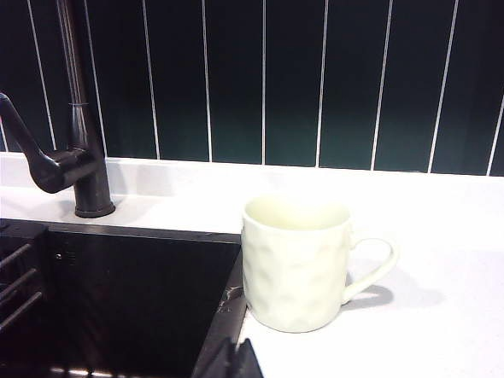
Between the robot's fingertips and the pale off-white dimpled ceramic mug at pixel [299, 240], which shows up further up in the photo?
the pale off-white dimpled ceramic mug at pixel [299, 240]
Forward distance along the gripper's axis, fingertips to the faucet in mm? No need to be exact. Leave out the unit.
351
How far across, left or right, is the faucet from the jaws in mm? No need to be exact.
235 to the left
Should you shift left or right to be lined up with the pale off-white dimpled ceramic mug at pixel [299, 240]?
right
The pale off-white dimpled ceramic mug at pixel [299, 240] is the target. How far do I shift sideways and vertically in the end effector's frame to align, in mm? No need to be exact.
20 to the right, 83 down
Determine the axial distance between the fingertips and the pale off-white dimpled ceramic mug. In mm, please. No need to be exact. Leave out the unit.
156
